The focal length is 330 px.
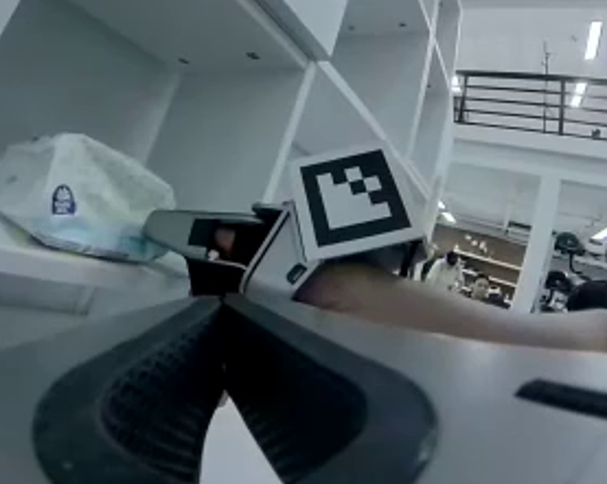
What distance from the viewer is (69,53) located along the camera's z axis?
0.918 feet

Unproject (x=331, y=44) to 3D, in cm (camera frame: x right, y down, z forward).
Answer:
(3.9, -19.9, 30.7)

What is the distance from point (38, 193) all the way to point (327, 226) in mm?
168

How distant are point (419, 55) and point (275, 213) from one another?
0.654m

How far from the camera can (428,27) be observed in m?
0.634

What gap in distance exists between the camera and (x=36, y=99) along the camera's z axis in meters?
0.273

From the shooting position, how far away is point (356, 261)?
195 mm

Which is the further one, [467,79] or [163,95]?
[467,79]

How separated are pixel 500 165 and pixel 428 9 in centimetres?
395.9

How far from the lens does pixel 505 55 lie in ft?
14.863

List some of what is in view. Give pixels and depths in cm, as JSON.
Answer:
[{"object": "pack", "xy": [73, 193], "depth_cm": 18.1}]

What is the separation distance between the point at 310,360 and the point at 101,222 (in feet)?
0.625

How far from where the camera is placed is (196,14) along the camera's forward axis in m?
0.242

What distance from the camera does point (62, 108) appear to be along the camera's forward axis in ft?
0.999

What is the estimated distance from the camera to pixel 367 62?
711mm

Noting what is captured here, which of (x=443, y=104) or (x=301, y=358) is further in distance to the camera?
(x=443, y=104)

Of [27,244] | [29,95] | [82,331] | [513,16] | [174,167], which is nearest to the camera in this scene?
[82,331]

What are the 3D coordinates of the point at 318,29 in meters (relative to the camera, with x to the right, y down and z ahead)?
(0.025, -0.202, 0.281)
